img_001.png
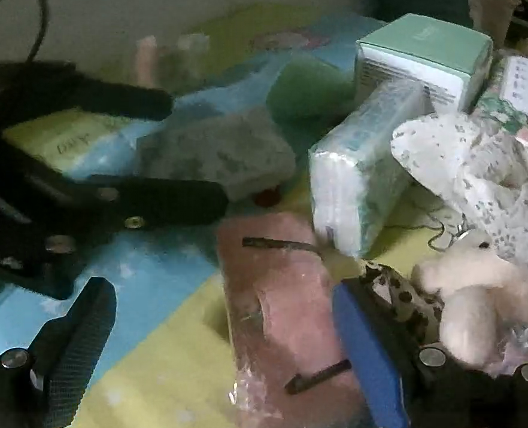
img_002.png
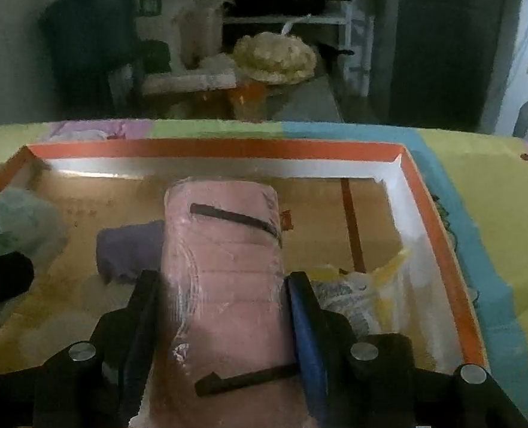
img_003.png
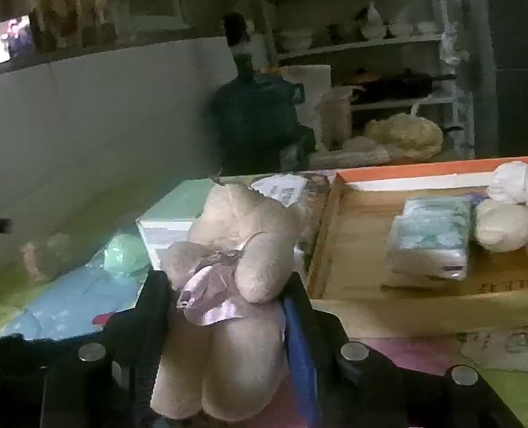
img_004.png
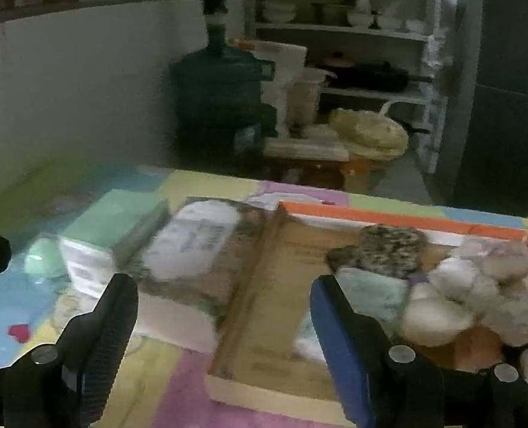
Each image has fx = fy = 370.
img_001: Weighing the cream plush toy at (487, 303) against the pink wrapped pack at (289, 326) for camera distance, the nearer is the cream plush toy.
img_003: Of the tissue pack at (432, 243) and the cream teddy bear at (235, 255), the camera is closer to the cream teddy bear.
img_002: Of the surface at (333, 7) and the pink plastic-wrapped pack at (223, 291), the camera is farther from the surface at (333, 7).
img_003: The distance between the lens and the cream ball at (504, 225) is 0.23 metres.
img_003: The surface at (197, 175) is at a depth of 1.02 metres.
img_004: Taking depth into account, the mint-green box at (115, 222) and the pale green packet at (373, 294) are 0.21 metres apart.
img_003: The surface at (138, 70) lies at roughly 0.75 metres from the camera.
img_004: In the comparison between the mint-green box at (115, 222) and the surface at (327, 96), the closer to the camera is the mint-green box at (115, 222).
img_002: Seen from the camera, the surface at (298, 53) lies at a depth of 1.05 metres.
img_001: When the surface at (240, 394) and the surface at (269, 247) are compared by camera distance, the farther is the surface at (269, 247).
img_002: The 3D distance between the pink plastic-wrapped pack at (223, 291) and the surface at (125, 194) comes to 0.17 metres.
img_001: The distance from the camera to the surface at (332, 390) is 0.10 metres.
